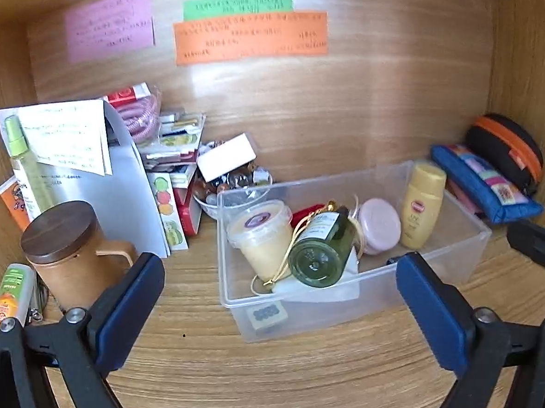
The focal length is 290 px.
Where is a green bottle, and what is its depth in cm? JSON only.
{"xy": [318, 256], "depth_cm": 18.5}
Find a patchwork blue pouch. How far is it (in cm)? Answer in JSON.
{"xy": [503, 204], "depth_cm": 28.6}
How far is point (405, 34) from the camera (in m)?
0.354
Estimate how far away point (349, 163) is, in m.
0.446
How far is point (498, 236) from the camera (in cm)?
31.0
